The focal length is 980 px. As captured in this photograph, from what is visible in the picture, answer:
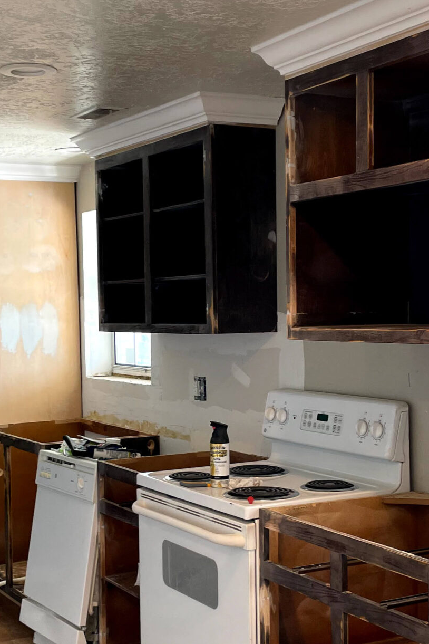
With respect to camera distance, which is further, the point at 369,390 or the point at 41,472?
the point at 41,472

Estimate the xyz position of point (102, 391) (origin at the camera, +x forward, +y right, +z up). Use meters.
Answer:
(5.35, -0.61, -0.38)

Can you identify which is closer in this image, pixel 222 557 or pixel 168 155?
pixel 222 557

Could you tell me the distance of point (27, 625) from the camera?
14.9 ft

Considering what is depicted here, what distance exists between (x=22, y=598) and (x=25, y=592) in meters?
0.14

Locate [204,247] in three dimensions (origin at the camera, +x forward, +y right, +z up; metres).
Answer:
(4.02, -0.04, 0.30)

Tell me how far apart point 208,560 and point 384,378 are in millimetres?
841

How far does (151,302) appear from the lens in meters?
4.18

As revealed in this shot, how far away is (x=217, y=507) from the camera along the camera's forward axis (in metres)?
3.03

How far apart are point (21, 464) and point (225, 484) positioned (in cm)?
196

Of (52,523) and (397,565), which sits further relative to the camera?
(52,523)

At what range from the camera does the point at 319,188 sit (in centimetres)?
283

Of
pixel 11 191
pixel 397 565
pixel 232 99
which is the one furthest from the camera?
pixel 11 191

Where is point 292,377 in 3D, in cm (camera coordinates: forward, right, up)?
(378, 30, -21)

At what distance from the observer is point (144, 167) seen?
4.15m

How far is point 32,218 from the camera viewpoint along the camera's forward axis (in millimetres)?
5461

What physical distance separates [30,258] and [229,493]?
269 cm

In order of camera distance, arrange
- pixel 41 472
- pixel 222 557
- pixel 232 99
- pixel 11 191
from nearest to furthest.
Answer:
pixel 222 557, pixel 232 99, pixel 41 472, pixel 11 191

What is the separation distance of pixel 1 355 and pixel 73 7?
3060mm

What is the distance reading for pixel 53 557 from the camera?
13.9ft

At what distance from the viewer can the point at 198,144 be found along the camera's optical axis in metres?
3.84

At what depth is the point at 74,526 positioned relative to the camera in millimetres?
4118

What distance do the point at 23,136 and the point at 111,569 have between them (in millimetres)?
1989
